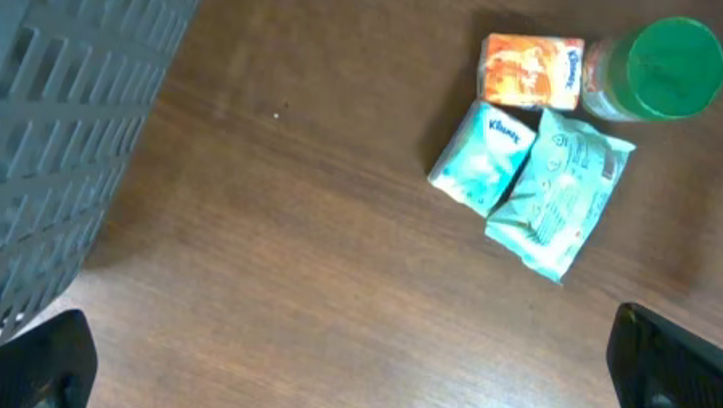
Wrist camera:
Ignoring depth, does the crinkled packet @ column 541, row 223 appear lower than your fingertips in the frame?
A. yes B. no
B
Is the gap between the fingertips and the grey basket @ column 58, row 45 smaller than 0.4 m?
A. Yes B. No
A
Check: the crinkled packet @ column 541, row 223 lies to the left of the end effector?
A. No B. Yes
A
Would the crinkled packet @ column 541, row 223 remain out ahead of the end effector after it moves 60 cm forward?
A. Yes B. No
B
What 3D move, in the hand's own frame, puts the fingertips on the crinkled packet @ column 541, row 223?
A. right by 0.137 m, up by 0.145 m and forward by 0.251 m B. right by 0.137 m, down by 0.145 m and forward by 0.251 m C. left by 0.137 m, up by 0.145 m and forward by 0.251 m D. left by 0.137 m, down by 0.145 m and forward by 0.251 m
B
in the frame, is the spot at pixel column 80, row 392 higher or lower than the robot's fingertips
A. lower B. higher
A
